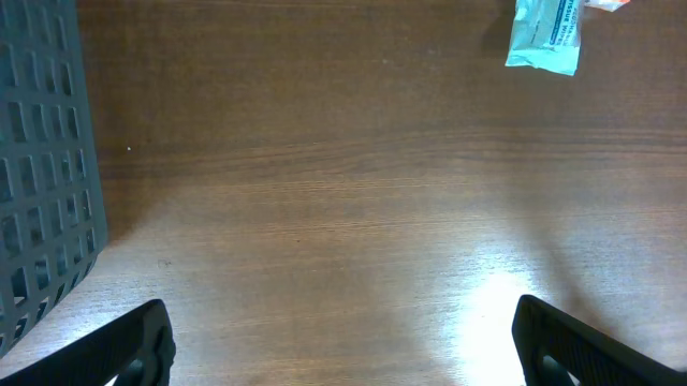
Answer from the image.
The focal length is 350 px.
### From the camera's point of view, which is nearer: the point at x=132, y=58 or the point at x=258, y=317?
the point at x=132, y=58

